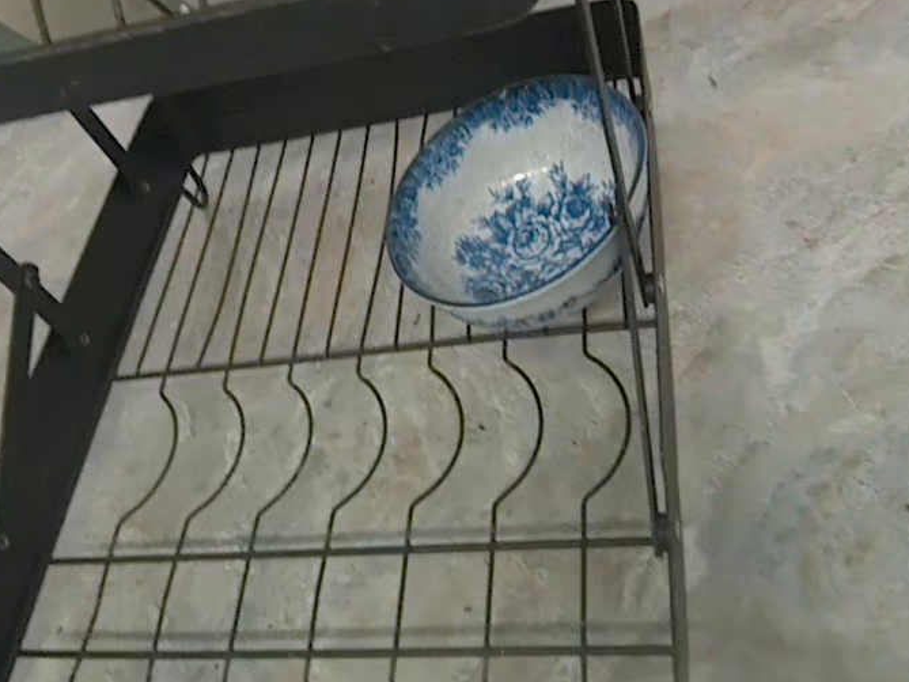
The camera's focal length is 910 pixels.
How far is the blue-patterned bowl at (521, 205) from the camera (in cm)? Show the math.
Physical size ≈ 9.6 cm
Opposite edges: (412, 161), (616, 228)
Size in the image = √((616 - 412)² + (228 - 161)²) = 215 px
Distance from the camera = focal length · physical size / size in the image = 910 · 9.6 / 215 = 40.6 cm
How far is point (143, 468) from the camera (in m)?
0.445
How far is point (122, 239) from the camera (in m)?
0.490
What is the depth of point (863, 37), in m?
0.479
